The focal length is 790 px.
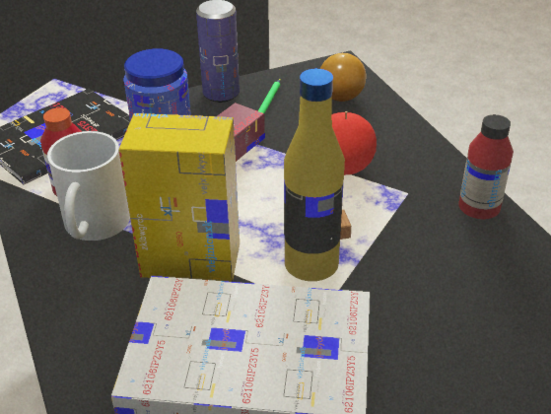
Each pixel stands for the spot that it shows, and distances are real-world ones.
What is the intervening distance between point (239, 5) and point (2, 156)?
0.67m

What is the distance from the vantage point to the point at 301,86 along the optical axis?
0.72 metres

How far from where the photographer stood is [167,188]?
765mm

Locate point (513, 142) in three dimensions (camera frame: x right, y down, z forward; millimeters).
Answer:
(782, -212, 2600)

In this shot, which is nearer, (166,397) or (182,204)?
(166,397)

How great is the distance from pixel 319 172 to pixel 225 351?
0.19 meters

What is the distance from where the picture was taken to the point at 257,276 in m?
0.85

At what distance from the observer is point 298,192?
770 mm

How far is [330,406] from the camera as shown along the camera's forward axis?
0.68 m

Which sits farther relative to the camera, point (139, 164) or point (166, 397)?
point (139, 164)

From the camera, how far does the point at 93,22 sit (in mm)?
1414

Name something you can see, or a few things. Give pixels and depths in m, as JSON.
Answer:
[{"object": "can", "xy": [218, 50], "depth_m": 1.068}, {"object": "mug", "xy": [90, 186], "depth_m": 0.847}, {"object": "bottle", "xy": [487, 169], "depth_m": 0.874}, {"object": "ball", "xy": [345, 76], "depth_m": 1.075}]

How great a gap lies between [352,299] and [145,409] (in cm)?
22.9

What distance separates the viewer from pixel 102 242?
89.2 centimetres

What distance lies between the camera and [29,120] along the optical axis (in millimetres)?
1069

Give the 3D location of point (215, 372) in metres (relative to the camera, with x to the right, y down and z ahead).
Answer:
(-0.055, 0.150, 0.712)

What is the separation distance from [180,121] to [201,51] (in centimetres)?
33.3
